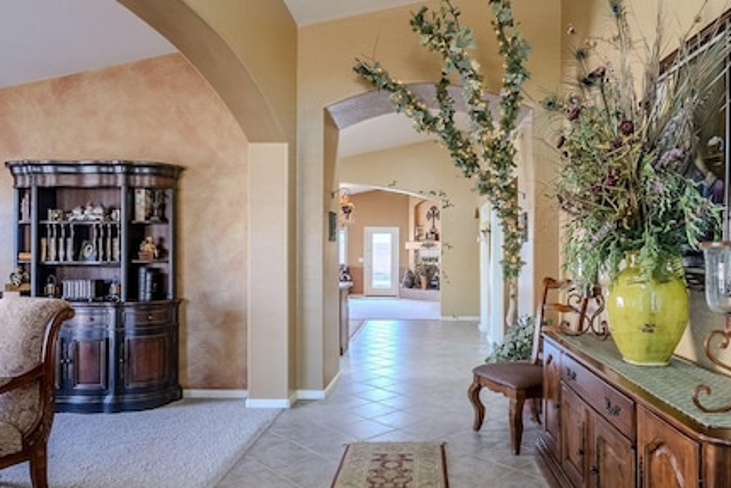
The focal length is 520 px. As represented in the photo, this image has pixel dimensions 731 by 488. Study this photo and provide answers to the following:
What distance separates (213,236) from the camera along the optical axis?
204 inches

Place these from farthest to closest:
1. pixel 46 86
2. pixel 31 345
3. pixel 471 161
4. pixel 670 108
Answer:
pixel 46 86 → pixel 471 161 → pixel 31 345 → pixel 670 108

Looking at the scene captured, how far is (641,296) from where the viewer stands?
1983mm

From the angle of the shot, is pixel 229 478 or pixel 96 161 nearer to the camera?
pixel 229 478

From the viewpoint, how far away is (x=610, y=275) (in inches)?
86.0

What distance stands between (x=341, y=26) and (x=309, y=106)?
31.7 inches

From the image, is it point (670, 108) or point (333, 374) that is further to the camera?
point (333, 374)

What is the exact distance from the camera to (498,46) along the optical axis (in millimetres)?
4553

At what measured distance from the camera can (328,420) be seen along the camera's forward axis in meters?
4.35

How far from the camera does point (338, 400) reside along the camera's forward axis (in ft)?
16.1

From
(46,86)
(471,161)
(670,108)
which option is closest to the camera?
(670,108)

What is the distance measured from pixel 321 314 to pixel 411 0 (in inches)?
119

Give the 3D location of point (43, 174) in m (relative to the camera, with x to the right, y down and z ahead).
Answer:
(-2.85, -0.62, 5.06)

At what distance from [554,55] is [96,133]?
437 centimetres

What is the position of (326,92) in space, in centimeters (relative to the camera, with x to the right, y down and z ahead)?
(-34, -141, 494)

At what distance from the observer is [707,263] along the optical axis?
5.16 feet

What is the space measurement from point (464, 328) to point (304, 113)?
18.5 ft

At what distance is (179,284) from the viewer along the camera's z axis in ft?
17.1

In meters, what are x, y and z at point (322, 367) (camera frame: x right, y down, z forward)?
(-0.38, 1.16, 4.98)

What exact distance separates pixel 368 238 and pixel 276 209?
11.6m

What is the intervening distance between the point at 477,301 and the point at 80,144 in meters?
7.39

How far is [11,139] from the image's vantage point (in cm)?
538

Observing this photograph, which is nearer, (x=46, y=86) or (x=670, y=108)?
(x=670, y=108)
